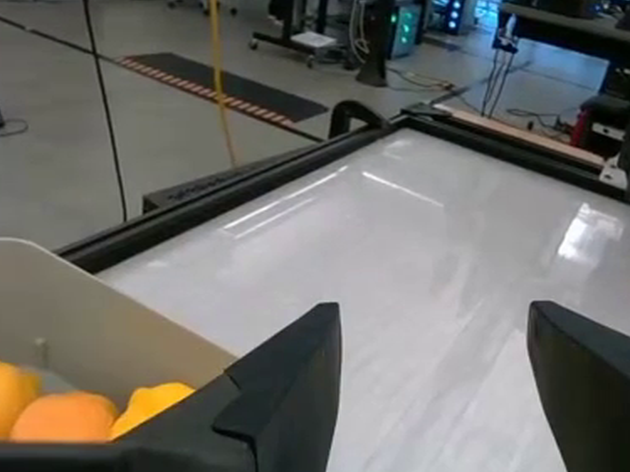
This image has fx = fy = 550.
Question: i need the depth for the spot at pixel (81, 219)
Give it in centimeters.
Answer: That's 212.4 cm.

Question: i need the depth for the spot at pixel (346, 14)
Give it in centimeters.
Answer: That's 507.3 cm.

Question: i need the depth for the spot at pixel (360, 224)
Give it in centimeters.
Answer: That's 53.0 cm.

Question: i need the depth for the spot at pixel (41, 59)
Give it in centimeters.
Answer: That's 366.1 cm.

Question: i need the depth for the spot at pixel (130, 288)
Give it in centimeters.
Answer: That's 41.1 cm.

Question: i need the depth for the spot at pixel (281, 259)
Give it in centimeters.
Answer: That's 46.4 cm.

